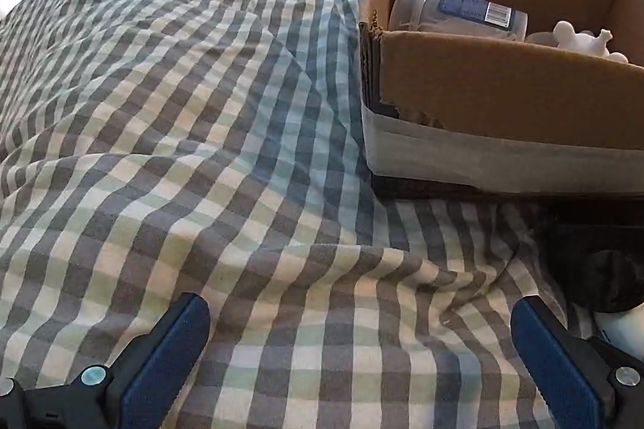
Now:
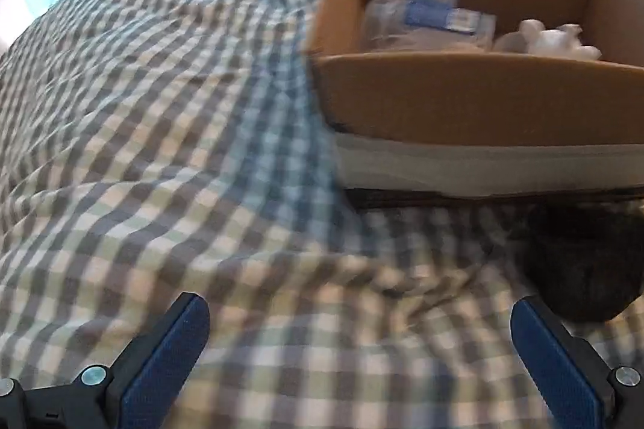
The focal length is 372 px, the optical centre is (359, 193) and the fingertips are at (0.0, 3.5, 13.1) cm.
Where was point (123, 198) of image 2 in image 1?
[137, 173]
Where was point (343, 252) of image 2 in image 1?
[376, 243]
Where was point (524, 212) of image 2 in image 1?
[546, 211]
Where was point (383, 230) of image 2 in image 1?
[413, 222]
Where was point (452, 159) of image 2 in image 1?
[486, 152]
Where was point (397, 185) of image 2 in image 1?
[432, 175]
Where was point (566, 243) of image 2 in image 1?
[586, 244]
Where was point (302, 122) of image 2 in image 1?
[324, 104]
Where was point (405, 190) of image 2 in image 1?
[439, 180]
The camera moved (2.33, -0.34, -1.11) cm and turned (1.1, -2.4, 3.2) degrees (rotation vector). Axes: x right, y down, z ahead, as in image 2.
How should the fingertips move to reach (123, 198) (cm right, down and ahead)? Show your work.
Match in image 1: (137, 173)
Lens distortion: too large to triangulate
Estimated depth ≈ 14.4 cm
Right of the camera ≈ -10.7 cm
Down from the camera ≈ 0.2 cm
Offset = (right, down, depth) - fingertips = (-10.7, 0.2, 14.4) - (0.0, 3.5, 13.1) = (-10.7, -3.3, 1.3) cm
Between the fingers? no
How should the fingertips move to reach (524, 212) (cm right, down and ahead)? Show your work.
Match in image 1: (546, 211)
Lens distortion: too large to triangulate
Estimated depth ≈ 21.3 cm
Right of the camera ≈ 10.2 cm
Down from the camera ≈ 1.2 cm
Offset = (right, down, depth) - fingertips = (10.2, 1.2, 21.3) - (0.0, 3.5, 13.1) = (10.2, -2.3, 8.2) cm
Between the fingers? no
